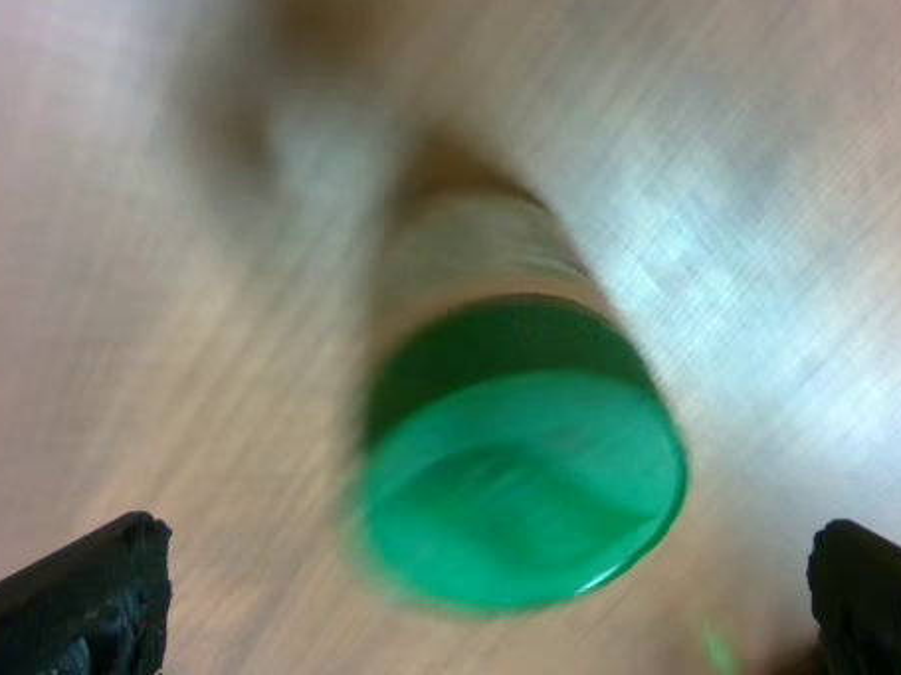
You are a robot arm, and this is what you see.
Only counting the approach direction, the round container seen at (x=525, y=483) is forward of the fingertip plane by 0.8 inches.
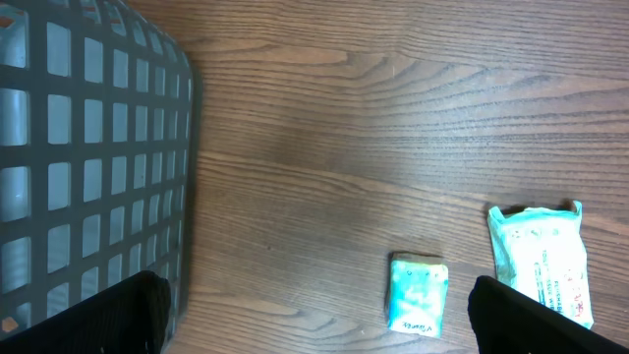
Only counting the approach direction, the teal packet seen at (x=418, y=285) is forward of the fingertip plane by 6.2 inches.
